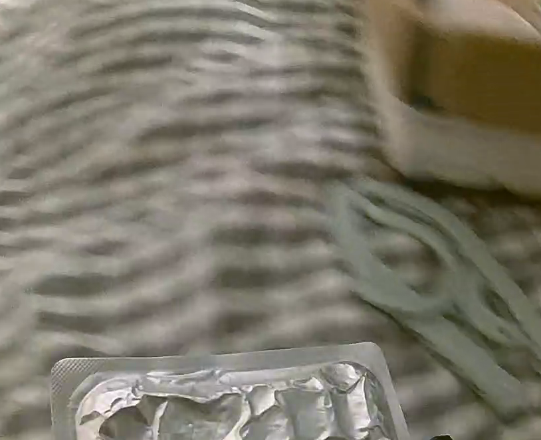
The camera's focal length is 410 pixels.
From the lens, the spot at pixel (125, 129) is about 217 millimeters away.
The spot at pixel (483, 428) sits 116 millimeters from the camera.
The scene depth at the spot at pixel (66, 345) is 139 millimeters.
The camera is separated from the spot at pixel (182, 372) by 110 millimeters.
In camera coordinates, the spot at pixel (330, 133) has a depth of 206 millimeters.
The distance from the camera to the spot at pixel (33, 113) is 229 millimeters.
